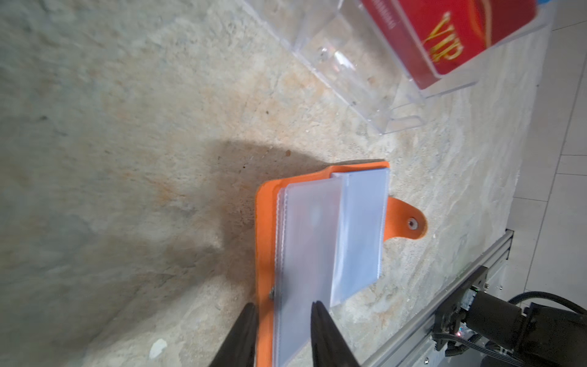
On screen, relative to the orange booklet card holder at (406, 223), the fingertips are lower.
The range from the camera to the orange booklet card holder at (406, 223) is 7.1 in.
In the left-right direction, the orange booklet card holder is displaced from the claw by 4.4 in right.
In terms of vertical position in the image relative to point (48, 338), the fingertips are further up.
